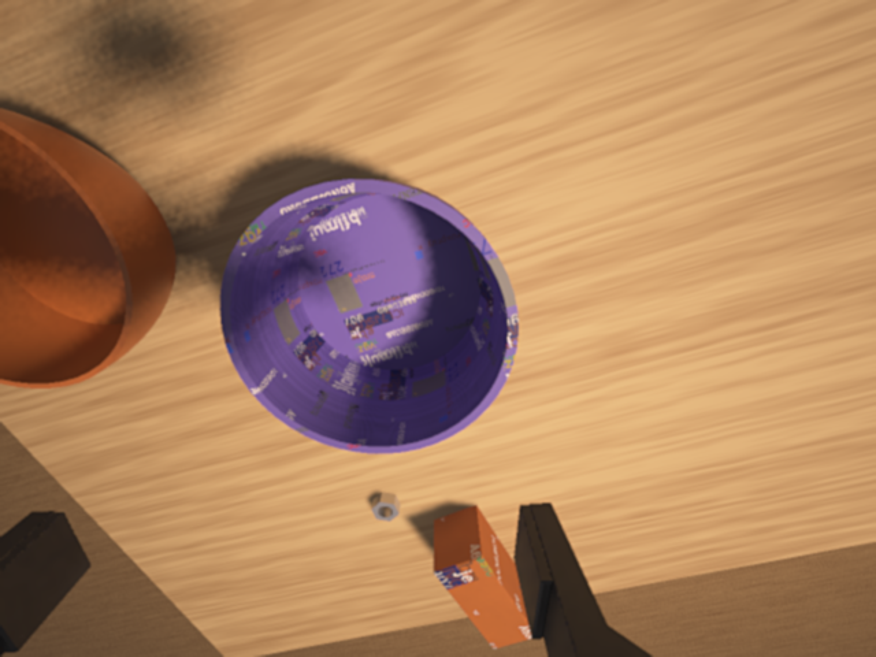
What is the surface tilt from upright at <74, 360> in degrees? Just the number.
11

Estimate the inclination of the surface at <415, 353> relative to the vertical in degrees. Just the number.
90

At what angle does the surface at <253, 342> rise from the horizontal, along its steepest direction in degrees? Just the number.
88

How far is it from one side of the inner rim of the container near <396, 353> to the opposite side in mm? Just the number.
121

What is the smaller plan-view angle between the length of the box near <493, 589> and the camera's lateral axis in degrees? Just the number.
63

